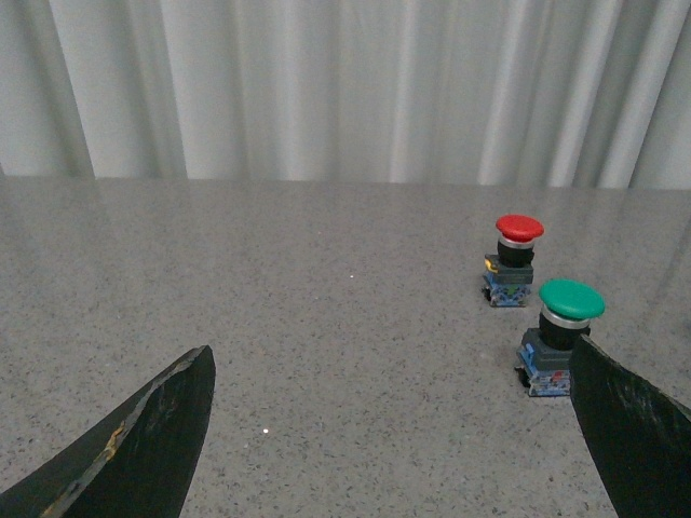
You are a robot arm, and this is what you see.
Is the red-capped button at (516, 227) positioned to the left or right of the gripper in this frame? right
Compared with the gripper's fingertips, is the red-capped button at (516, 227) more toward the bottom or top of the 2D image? top
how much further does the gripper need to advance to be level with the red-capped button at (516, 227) approx. 24.6 cm
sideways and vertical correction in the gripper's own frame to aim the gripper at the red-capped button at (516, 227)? right by 13.3 cm / down by 8.4 cm
